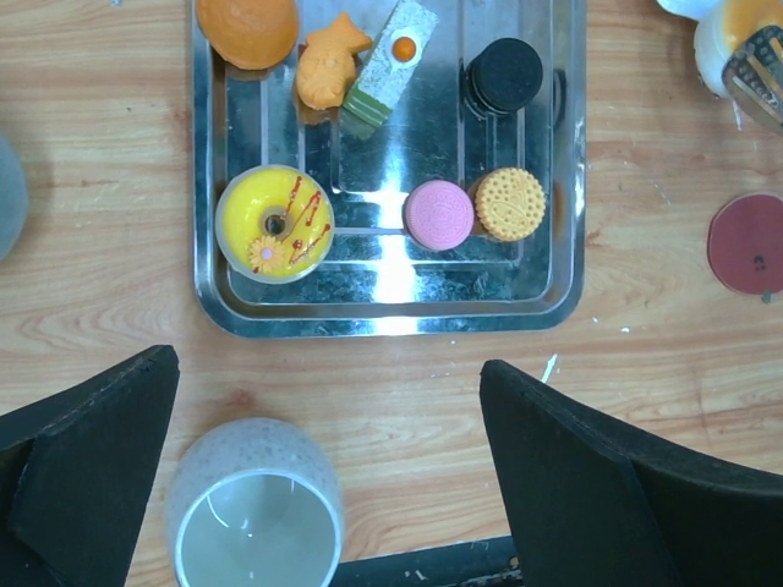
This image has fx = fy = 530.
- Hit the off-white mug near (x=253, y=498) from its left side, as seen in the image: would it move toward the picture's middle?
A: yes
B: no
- A
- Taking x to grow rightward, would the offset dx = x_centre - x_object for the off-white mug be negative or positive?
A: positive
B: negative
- A
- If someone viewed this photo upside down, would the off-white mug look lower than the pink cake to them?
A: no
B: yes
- A
